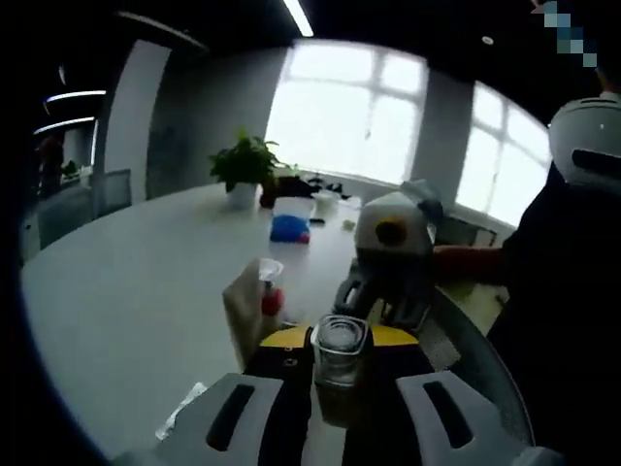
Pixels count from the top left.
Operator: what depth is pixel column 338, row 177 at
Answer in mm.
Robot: 2117 mm.
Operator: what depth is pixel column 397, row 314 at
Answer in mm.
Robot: 160 mm.
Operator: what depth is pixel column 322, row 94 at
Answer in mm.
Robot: 1878 mm.
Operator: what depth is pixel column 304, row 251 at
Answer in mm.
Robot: 620 mm.
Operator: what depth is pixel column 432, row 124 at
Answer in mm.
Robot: 1813 mm.
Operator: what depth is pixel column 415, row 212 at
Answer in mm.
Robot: 167 mm.
